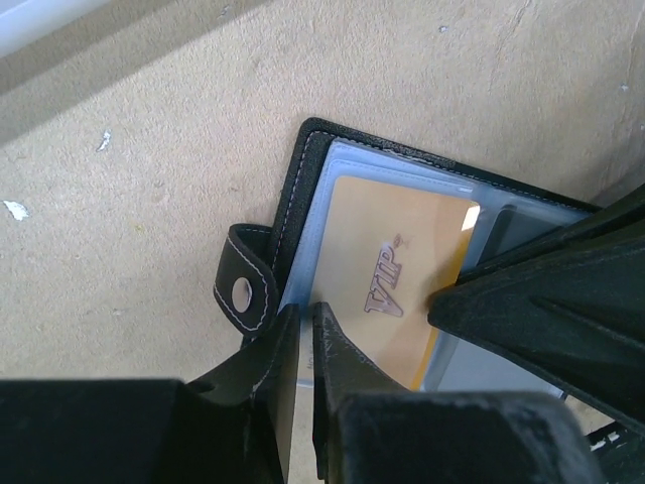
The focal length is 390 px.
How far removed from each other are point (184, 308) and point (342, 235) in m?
0.065

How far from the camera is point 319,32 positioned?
0.125 metres

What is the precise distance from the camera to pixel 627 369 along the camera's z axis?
0.118 meters

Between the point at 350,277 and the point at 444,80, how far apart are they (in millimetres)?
78

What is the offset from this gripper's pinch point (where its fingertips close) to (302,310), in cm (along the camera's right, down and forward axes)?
(-0.1, 0.0, 0.1)

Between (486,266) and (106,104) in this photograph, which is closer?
(106,104)

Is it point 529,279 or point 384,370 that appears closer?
point 529,279

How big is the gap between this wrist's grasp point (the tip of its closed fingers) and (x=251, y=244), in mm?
33

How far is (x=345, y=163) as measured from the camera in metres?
0.133

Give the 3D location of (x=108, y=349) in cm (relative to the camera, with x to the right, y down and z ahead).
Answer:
(-8.3, 3.9, 14.7)

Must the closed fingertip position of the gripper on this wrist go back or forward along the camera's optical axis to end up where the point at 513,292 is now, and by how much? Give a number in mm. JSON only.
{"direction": "back", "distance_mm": 18}

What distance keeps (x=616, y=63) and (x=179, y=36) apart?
0.157 meters

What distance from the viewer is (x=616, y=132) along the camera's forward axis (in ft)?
0.514

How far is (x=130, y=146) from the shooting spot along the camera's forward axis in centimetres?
12.6

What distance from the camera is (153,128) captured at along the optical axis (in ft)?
0.410

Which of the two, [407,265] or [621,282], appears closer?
[621,282]

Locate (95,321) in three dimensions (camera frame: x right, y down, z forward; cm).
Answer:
(-8.5, 2.8, 14.2)

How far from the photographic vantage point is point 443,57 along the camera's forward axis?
13.5 cm

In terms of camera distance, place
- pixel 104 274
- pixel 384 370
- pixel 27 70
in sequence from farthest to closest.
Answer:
pixel 384 370 > pixel 104 274 > pixel 27 70

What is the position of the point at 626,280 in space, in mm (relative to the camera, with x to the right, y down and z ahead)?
(87, 10, 113)

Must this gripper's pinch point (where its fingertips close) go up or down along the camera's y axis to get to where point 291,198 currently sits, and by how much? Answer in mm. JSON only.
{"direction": "up", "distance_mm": 41}

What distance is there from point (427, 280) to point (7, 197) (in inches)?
5.74

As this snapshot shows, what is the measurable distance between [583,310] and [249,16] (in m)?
0.138

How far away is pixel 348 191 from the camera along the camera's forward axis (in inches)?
5.35

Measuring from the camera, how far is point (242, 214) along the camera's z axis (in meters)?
0.140

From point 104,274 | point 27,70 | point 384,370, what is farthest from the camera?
point 384,370

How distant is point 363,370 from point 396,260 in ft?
0.226
